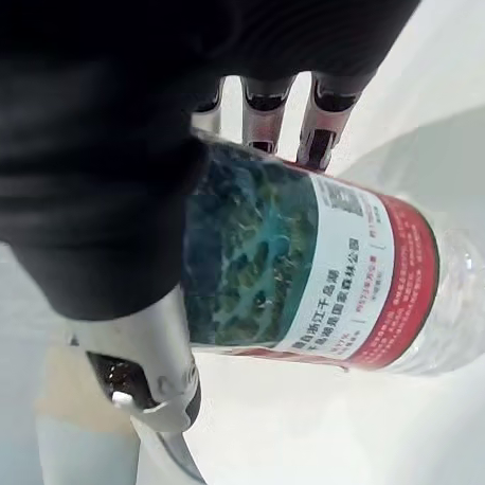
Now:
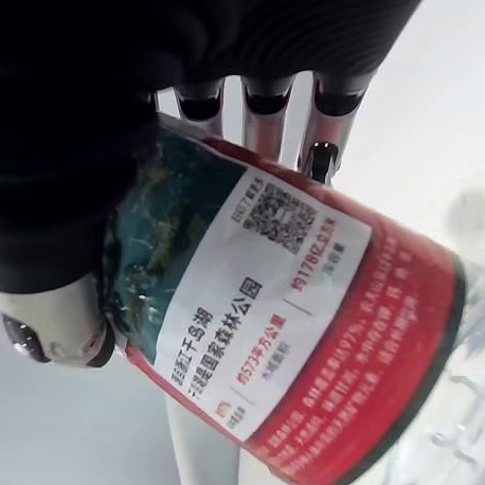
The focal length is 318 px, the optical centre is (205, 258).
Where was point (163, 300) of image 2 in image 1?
moved
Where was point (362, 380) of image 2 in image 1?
moved
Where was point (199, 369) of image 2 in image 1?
moved
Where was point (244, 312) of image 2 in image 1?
moved
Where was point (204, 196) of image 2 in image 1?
moved
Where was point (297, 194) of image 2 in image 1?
moved
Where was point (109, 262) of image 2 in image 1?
moved
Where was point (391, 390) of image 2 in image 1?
moved
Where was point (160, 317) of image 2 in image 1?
moved
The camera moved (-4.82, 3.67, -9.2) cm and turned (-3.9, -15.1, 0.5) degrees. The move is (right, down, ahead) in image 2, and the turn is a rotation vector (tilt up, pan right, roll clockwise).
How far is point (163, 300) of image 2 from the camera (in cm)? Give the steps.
Match in image 1: it moved, so can't triangulate
Depth by eye: about 7.4 cm
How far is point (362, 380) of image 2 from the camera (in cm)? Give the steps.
Match in image 1: it moved, so can't triangulate
Depth by eye: about 7.0 cm
